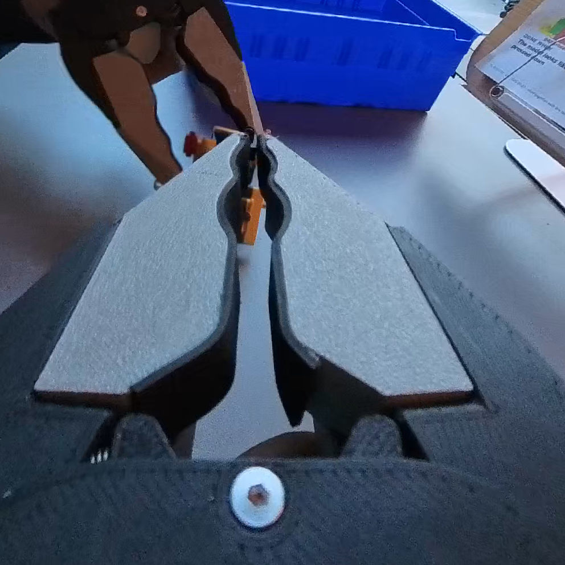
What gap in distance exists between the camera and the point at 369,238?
0.308ft

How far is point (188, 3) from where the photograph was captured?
0.793ft

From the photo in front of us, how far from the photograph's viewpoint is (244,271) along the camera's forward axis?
1.001 ft

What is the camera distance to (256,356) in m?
0.27

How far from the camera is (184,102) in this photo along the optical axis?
0.42 metres

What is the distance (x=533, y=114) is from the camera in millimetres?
382

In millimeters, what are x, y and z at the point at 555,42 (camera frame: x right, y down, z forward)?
(247, -220, 395)

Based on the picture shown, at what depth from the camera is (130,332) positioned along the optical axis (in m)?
0.07

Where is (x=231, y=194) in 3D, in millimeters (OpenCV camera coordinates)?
(-12, -21, 103)

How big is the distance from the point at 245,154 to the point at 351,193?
279 millimetres

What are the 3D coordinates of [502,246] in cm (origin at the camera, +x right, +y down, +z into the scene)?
(17.4, -3.4, 38.3)

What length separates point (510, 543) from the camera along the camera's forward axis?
0.06 meters

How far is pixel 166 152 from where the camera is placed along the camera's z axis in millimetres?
259
